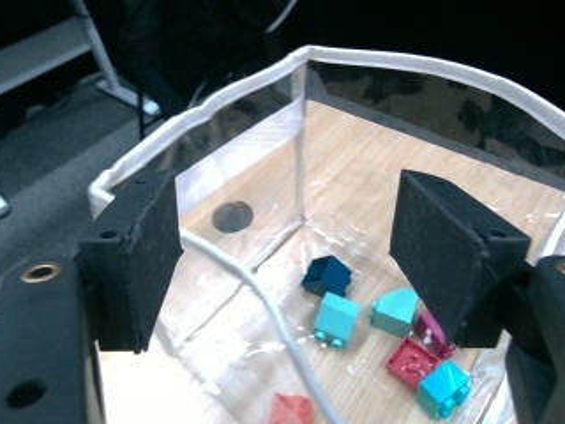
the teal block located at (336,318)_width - 3.0 cm
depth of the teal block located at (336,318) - 33.6 cm
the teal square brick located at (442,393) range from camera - 27.3 cm
